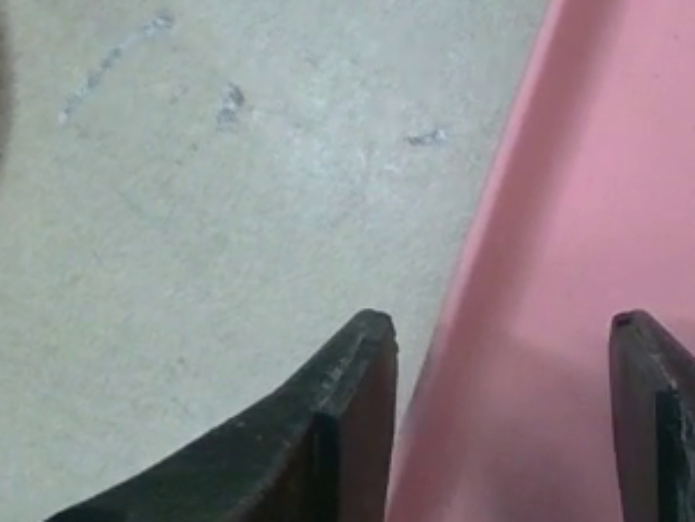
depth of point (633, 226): 15.7 centimeters
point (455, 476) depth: 16.7 centimeters
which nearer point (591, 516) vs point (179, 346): point (591, 516)
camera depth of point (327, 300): 17.7 centimeters
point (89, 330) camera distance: 19.3 centimeters
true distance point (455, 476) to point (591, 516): 2.3 centimeters
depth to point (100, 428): 19.2 centimeters
